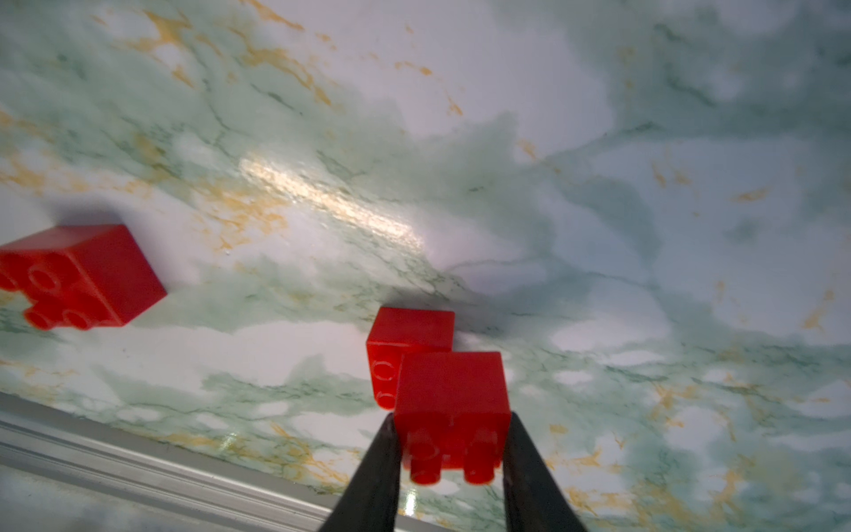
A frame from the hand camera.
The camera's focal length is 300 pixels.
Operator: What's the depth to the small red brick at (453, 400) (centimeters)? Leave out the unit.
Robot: 8.4
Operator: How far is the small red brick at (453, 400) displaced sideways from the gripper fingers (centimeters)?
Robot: right 0.3
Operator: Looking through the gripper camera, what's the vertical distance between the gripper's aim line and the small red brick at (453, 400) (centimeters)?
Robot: up 1.8
